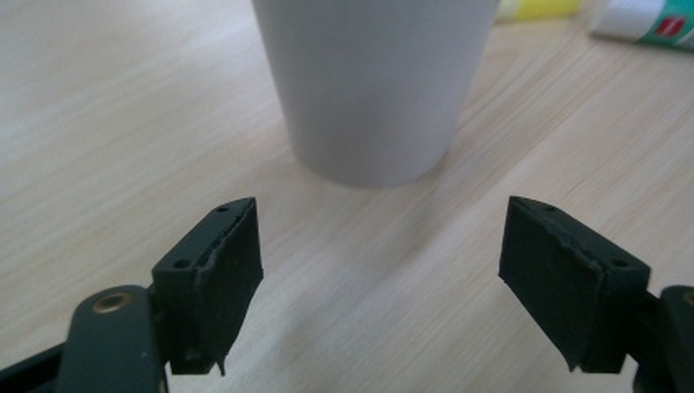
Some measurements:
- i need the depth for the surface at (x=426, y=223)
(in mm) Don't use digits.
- one hundred fifty-four millimetres
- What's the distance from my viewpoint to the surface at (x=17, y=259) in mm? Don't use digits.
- one hundred forty-nine millimetres
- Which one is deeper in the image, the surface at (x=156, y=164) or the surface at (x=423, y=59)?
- the surface at (x=156, y=164)
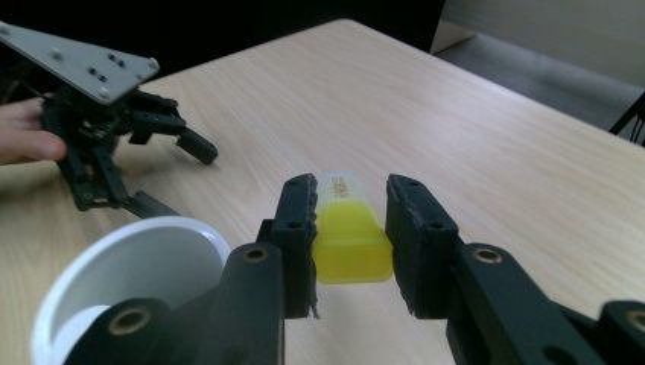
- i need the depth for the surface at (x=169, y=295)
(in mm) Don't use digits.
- two hundred six millimetres
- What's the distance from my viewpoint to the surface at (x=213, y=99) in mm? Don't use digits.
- four hundred thirty-nine millimetres
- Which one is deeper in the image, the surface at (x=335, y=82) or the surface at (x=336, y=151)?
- the surface at (x=335, y=82)
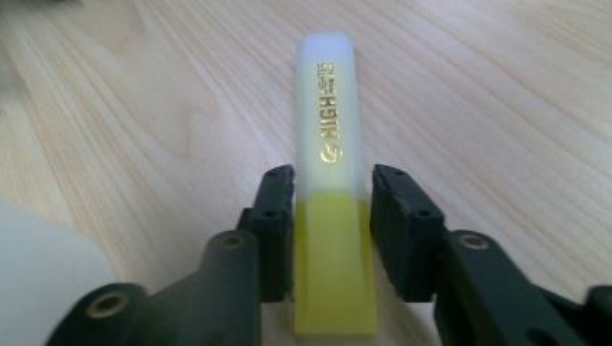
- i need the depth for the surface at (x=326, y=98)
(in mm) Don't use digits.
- one hundred nineteen millimetres
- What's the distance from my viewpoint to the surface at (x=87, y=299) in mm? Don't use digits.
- fifty-seven millimetres
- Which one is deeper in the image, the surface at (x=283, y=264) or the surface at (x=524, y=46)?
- the surface at (x=524, y=46)
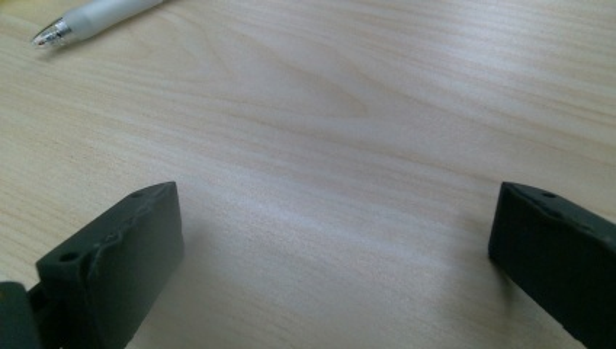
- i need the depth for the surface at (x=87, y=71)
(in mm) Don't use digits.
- one hundred thirty millimetres
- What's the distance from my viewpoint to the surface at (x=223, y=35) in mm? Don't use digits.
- one hundred thirty-nine millimetres
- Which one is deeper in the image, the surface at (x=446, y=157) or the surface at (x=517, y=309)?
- the surface at (x=446, y=157)
